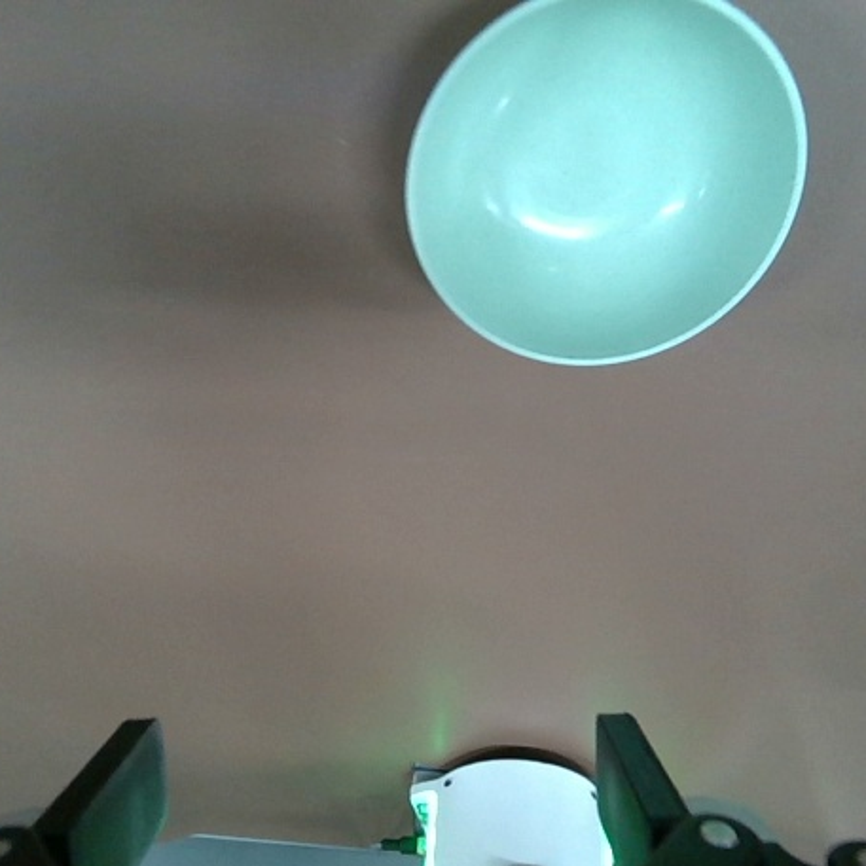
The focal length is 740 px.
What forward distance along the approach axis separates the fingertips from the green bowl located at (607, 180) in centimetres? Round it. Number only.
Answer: 15
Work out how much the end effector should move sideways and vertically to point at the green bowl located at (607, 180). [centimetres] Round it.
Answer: 8 right, then 15 up
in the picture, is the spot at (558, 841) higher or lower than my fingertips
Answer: lower
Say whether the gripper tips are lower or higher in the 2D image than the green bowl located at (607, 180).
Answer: lower
